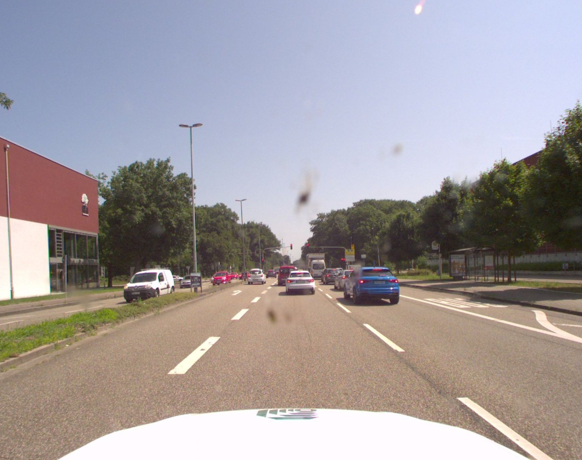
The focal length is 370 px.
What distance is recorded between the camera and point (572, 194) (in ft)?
53.3

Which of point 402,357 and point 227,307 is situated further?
point 227,307

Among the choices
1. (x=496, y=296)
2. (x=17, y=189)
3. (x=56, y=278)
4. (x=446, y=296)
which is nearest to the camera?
(x=496, y=296)

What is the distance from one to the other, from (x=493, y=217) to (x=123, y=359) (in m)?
24.4

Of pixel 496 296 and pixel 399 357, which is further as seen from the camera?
pixel 496 296

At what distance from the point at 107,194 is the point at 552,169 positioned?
3996 centimetres

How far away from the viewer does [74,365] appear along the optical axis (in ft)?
19.0

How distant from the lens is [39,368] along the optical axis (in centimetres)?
567

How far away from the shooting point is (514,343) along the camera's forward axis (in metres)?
7.13

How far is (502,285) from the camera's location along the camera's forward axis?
2205 centimetres

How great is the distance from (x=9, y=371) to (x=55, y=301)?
879 inches

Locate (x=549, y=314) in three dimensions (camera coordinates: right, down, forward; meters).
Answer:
(8.12, 2.65, 11.59)

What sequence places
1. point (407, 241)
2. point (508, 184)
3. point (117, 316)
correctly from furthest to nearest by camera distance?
1. point (407, 241)
2. point (508, 184)
3. point (117, 316)

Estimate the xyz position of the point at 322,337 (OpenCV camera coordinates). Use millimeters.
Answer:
(687, 2378, 7976)

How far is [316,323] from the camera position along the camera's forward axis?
1023 centimetres

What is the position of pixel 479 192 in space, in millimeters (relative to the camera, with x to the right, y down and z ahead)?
(12907, -2456, 26042)

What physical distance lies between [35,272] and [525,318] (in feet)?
134

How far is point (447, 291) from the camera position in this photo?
21.8 meters

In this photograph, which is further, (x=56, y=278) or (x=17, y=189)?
(x=56, y=278)

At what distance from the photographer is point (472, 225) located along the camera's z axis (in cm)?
2570

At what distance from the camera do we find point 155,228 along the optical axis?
43.5 meters

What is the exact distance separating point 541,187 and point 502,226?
8.76m

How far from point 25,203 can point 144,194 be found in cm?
1099
